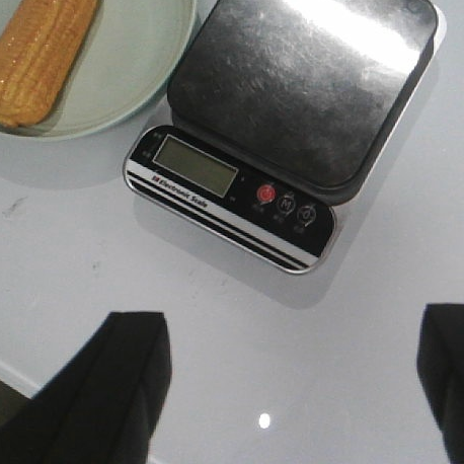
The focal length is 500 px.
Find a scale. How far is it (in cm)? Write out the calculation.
Location: (296, 79)
Edges: (189, 46), (381, 149)
Apparent span = sqrt((381 - 189)**2 + (149 - 46)**2) = 218 px
Physical span ~ 14.3 cm
Distance = focal length * physical span / apparent span = 500 * 14.3 / 218 = 32.8 cm
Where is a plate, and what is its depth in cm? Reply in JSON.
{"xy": [142, 25], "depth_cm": 37.3}
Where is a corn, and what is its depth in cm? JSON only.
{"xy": [27, 66], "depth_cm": 32.9}
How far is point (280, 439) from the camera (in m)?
0.31
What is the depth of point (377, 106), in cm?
31.2
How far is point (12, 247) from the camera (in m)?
0.35
